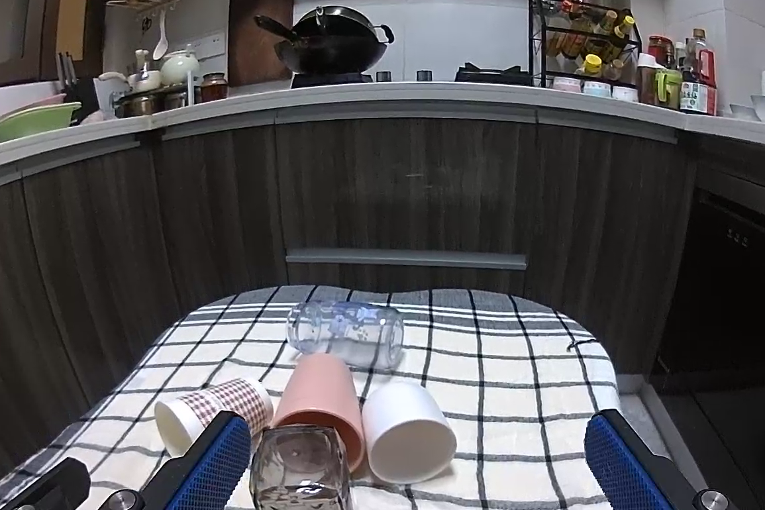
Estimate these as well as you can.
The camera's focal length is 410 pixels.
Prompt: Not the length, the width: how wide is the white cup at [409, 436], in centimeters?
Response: Probably around 6.1 cm.

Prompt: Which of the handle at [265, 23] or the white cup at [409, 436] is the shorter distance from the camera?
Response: That would be the white cup.

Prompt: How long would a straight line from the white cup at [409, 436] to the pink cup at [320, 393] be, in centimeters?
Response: ~7.4 cm

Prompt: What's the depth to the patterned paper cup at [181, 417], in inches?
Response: 10.3 in, roughly.

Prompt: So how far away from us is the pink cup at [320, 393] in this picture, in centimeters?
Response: Maybe 29.8 cm.

